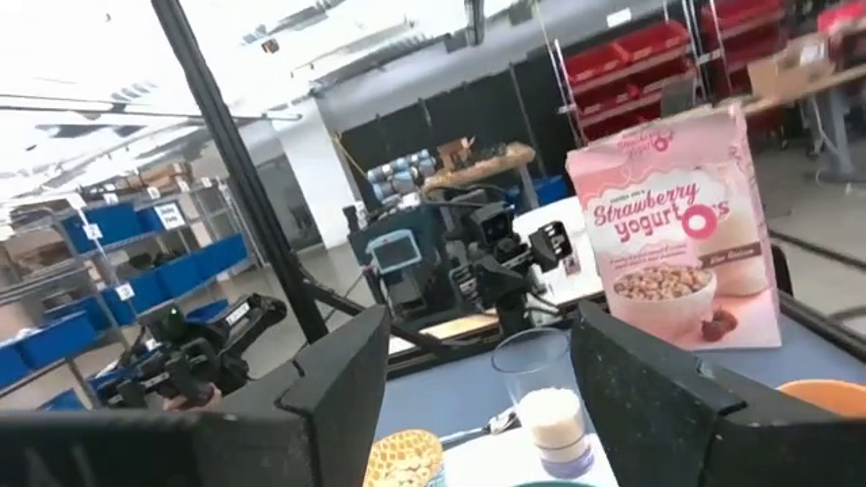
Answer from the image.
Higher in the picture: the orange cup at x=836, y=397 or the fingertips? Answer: The fingertips
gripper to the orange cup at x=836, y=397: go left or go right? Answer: Right
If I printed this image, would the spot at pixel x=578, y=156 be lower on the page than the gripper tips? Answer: No
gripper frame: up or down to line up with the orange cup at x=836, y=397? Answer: Down
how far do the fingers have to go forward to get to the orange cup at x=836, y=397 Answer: Approximately 180 millimetres
